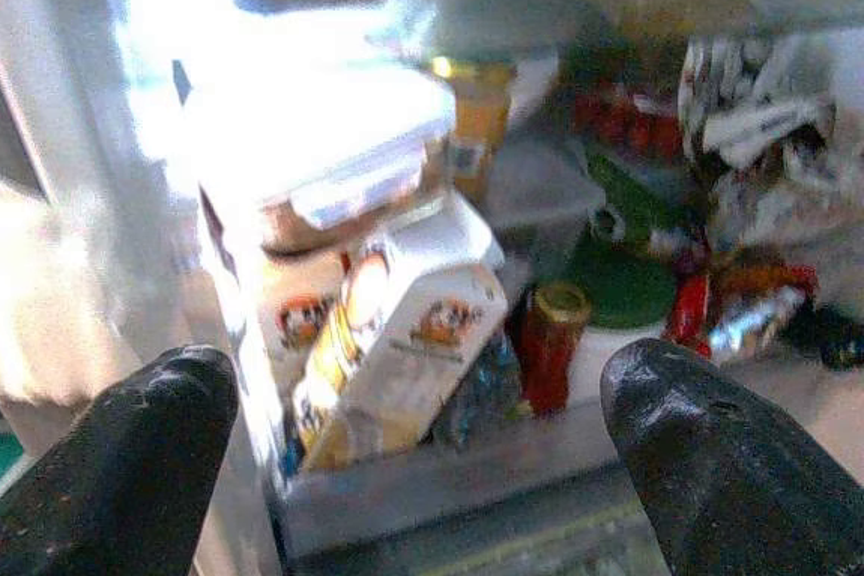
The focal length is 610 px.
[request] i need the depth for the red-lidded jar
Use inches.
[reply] 15.6
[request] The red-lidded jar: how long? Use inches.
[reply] 3.6
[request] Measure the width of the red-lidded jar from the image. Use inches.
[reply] 1.4
